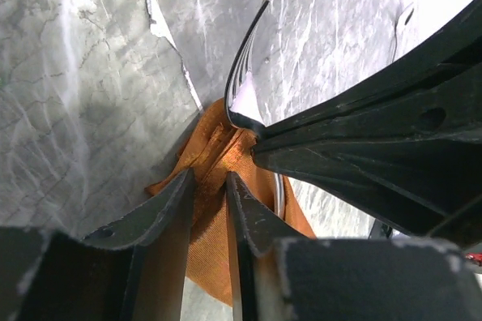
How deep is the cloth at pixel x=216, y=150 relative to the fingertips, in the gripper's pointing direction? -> Approximately 0.015 meters
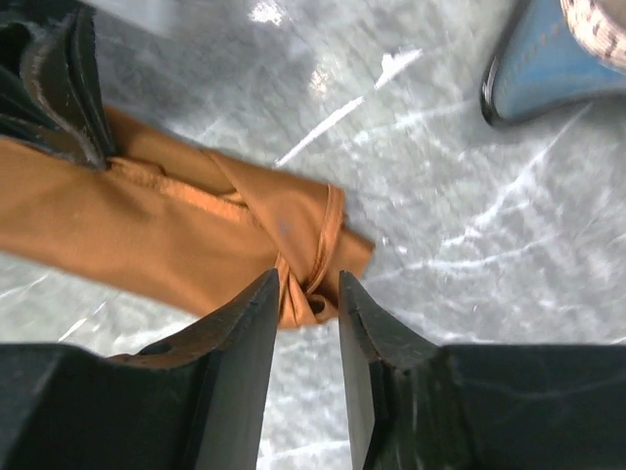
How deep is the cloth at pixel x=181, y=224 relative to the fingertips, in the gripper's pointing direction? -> Approximately 0.044 meters
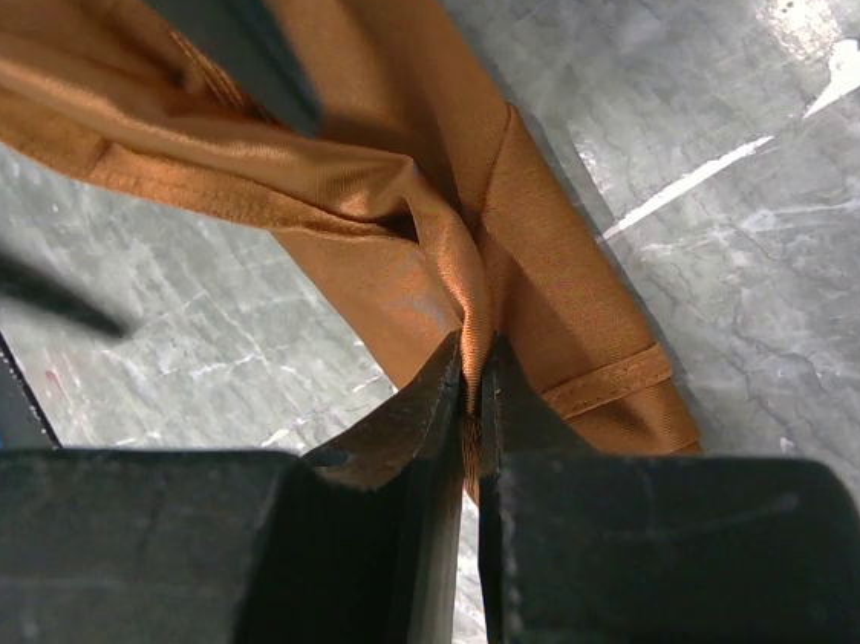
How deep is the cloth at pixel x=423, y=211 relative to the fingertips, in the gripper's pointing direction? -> Approximately 0.032 meters
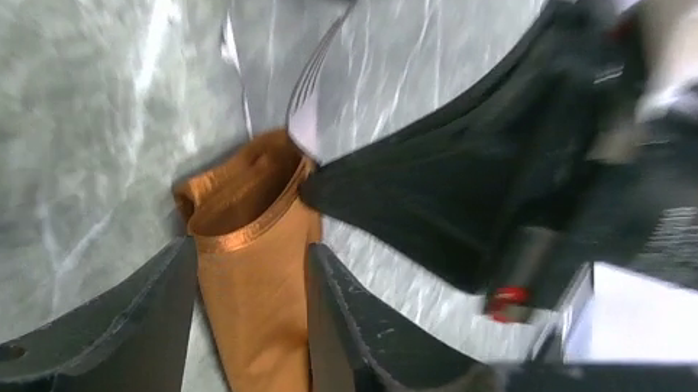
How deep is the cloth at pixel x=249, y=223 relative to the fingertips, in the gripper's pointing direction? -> Approximately 0.054 meters
